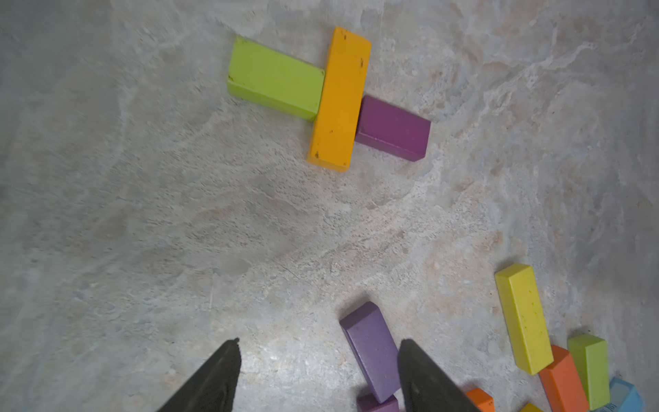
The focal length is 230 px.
[request] What's the actual width across the long orange-yellow block at (340, 99)? Give it in millimeters. Reply in plain English.
[reply] The width across the long orange-yellow block at (340, 99) works out to 29mm.
[request] What depth would a depth sensor at the camera report for the lime green block at (274, 82)? Give it in millimeters. Reply in plain English.
[reply] The distance between the lens and the lime green block at (274, 82) is 149mm.
[request] Let me know the length of the long orange-yellow block at (340, 99). Give it in millimeters. Reply in plain English.
[reply] The span of the long orange-yellow block at (340, 99) along its longest direction is 92mm.
[request] How big is the lime green block at (274, 82) along its longest side? Give it in millimeters. Reply in plain English.
[reply] Taking its longest dimension, the lime green block at (274, 82) measures about 59mm.
[request] How far is the loose purple block at (371, 349) to the long orange-yellow block at (340, 99)? Give it in millimeters. Reply in plain English.
[reply] In the real scene, the loose purple block at (371, 349) and the long orange-yellow block at (340, 99) are separated by 165mm, point to point.
